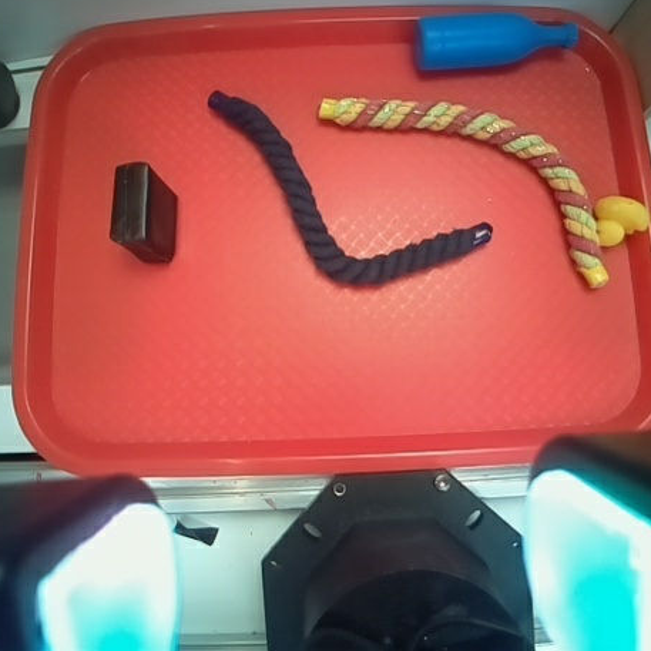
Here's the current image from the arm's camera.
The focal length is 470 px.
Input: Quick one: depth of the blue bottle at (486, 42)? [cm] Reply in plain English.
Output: The blue bottle at (486, 42) is at a depth of 30.1 cm.
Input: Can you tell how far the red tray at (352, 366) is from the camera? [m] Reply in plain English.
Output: Along the camera's viewing axis, the red tray at (352, 366) is 0.302 m out.
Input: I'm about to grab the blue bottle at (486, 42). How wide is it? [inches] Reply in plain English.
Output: The blue bottle at (486, 42) is roughly 1.3 in across.
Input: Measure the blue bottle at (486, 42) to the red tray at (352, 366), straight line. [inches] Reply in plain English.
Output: The estimated distance from the red tray at (352, 366) to the blue bottle at (486, 42) is 9.1 in.
